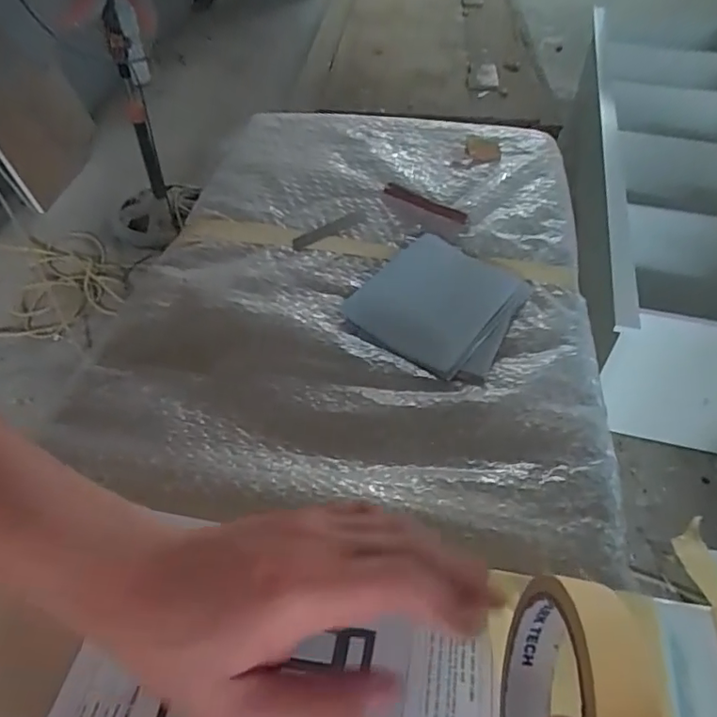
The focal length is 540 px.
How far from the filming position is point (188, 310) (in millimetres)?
484

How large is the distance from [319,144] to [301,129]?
44 millimetres

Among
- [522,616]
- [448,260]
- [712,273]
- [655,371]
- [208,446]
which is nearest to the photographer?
[522,616]

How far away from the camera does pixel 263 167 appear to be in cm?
65.6

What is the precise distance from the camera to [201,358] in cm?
45.2

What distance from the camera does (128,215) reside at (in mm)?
2111

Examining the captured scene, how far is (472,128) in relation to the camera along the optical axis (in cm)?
73.5

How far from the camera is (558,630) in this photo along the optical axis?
0.764ft

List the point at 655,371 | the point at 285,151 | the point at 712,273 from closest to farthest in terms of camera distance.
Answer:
the point at 285,151 → the point at 655,371 → the point at 712,273

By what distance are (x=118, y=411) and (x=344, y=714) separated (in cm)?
28.4

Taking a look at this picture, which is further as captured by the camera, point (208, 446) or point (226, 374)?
point (226, 374)

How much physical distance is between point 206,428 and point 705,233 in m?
1.61

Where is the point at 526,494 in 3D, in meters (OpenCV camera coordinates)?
(0.113, 0.092, 0.363)

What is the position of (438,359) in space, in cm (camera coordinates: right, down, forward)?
(6.4, 0.1, 43.7)

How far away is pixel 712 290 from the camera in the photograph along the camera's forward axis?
4.988ft

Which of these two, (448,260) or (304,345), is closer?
(304,345)

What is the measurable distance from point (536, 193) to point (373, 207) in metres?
0.19

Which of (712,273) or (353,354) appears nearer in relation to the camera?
(353,354)

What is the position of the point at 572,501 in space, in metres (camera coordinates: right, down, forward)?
(0.146, 0.098, 0.367)

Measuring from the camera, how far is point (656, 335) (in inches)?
45.95

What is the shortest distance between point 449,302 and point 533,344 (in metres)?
0.08

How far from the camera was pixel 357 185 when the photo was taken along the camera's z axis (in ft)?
2.07

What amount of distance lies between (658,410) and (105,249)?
1809 mm
